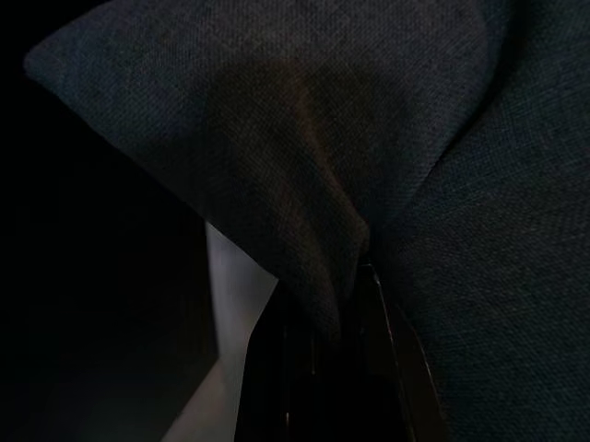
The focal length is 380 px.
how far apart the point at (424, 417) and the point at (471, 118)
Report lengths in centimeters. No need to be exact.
6

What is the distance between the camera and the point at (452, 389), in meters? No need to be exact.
0.08

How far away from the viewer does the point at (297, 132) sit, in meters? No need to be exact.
0.07

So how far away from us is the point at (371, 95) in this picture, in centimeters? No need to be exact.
7

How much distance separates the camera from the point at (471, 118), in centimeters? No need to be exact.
9

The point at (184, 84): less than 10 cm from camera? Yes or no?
yes

